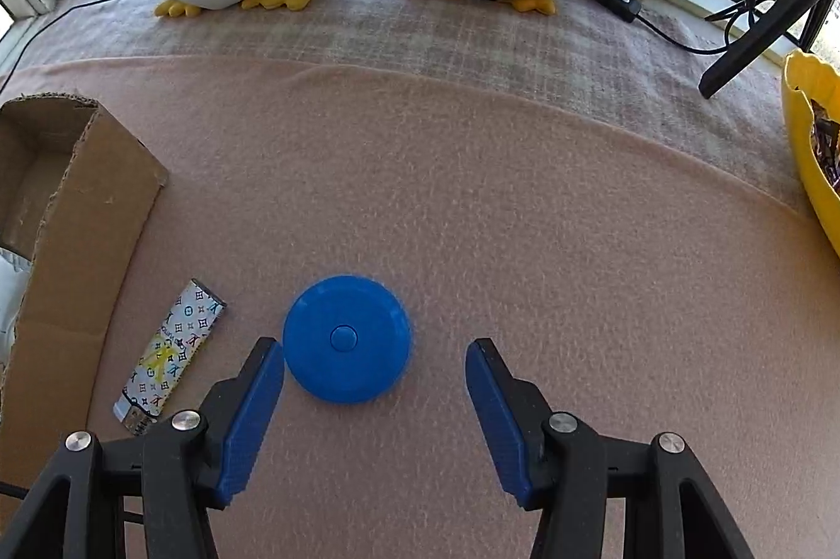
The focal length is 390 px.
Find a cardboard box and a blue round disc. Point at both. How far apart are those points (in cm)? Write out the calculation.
Cardboard box: at (68, 187), depth ≈ 12.5 cm
Blue round disc: at (345, 329), depth ≈ 14.2 cm
Difference in the image plane ≈ 12.9 cm
Depth difference = 14.2 − 12.5 = 1.7 cm
Straight-line distance = √(difference in the image plane² + depth difference²) = √(12.9² + 1.7²) = 13.0 cm
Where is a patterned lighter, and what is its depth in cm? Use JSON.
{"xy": [187, 326], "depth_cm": 15.3}
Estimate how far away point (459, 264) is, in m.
0.159
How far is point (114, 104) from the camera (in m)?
0.225
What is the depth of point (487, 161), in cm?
17.3
